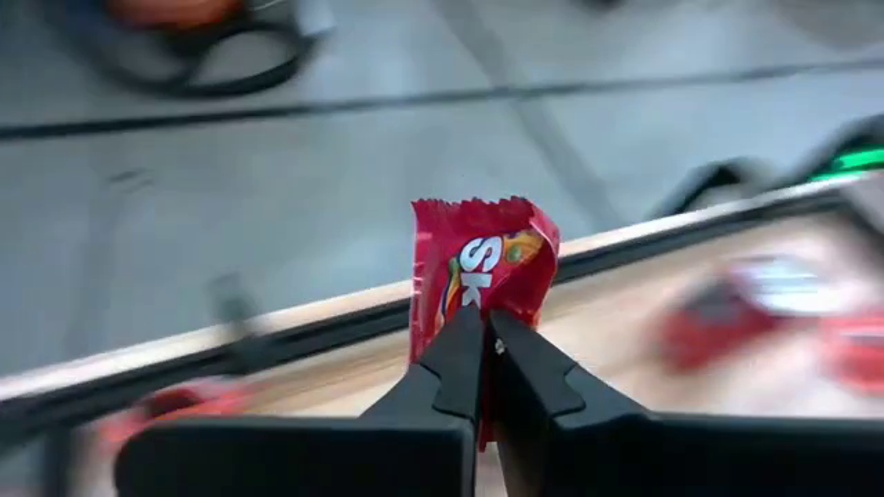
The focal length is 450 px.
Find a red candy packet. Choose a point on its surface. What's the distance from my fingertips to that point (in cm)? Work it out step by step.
Where the fingertips would meet: pixel (486, 330), depth ≈ 11.0 cm
Red candy packet: pixel (486, 242), depth ≈ 11.4 cm
Forward = object depth − fingertip depth = 11.4 − 11.0 = 0.4 cm
Right of the fingertips ≈ 0.1 cm
Down from the fingertips ≈ -2.2 cm
Straight-line distance = √(forward² + right² + down²) = √(0.4² + 0.1² + (-2.2)²) = 2.2 cm
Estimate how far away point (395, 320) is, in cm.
37.0
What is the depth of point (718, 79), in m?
2.754
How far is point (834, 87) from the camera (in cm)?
303.6
